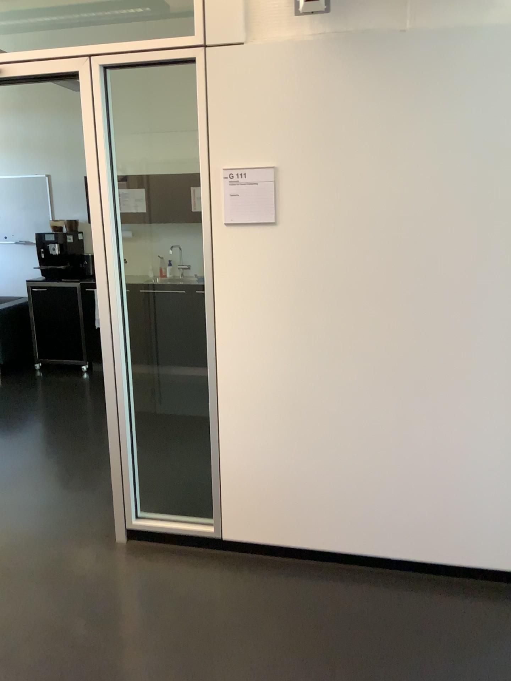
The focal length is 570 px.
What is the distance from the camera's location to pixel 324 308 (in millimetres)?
2285

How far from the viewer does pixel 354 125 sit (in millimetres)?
2109

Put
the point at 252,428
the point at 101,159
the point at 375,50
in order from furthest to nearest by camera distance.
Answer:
the point at 252,428
the point at 101,159
the point at 375,50

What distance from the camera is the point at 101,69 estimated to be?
2287mm

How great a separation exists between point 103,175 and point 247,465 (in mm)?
1373

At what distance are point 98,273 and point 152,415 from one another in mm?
2142

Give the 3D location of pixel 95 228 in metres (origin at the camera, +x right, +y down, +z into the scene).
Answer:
(-0.66, -0.44, 2.38)

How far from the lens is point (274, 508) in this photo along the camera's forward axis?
2.53 m

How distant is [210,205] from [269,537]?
1487 mm

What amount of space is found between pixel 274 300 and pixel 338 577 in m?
1.21

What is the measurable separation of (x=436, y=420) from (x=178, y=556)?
129 centimetres

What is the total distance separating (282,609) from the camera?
223 cm

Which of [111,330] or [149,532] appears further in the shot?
[149,532]

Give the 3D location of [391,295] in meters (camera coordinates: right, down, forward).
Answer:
(0.53, -0.15, 2.22)

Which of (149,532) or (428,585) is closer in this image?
(428,585)

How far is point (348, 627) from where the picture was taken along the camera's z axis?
212 cm

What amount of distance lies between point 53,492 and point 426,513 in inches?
79.1

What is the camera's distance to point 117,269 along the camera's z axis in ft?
8.00

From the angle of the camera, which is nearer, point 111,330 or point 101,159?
point 101,159

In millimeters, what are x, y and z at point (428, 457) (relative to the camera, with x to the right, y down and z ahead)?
(712, 510, 2326)

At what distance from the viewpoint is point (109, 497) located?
2.99 meters

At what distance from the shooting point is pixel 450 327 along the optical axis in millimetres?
2193

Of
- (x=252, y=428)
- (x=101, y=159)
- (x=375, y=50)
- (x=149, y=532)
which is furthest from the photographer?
(x=149, y=532)
